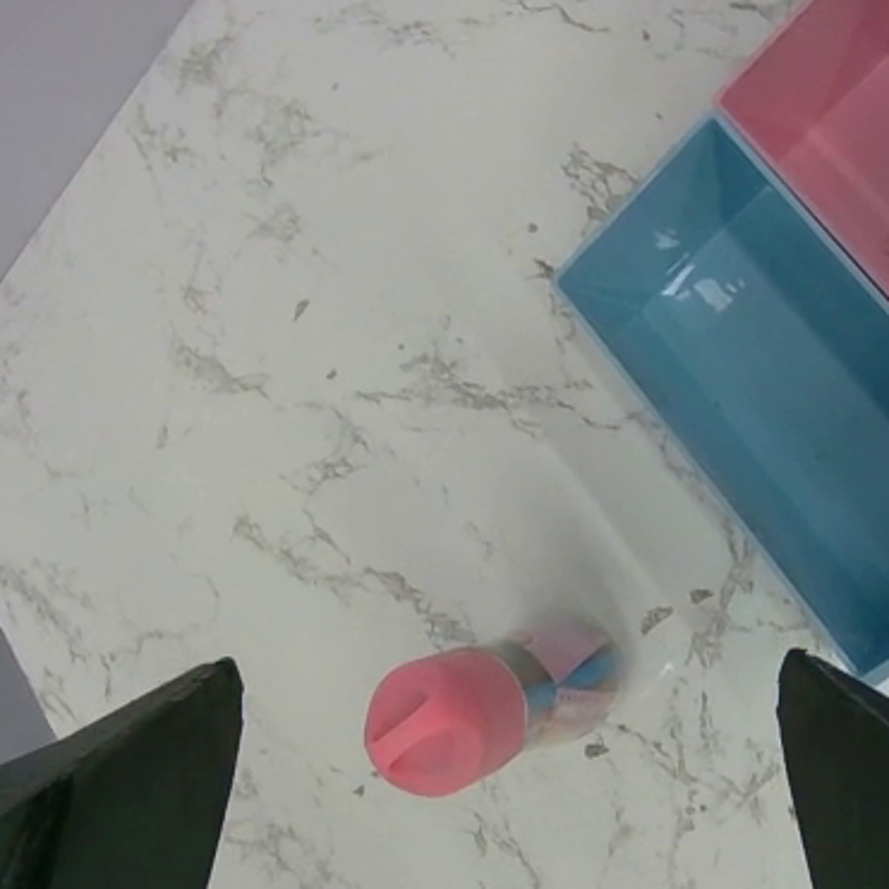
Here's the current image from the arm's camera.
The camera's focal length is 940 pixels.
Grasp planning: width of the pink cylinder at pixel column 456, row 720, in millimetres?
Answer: 37 millimetres or so.
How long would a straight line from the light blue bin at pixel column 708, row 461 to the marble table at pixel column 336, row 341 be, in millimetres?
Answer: roughly 214 millimetres
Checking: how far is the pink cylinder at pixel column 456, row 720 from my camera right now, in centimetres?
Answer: It's roughly 27.2 centimetres from the lens.
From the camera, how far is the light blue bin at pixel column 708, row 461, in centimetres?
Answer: It's about 30.6 centimetres away.
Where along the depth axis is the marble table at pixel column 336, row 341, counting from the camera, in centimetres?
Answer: Approximately 44.4 centimetres.
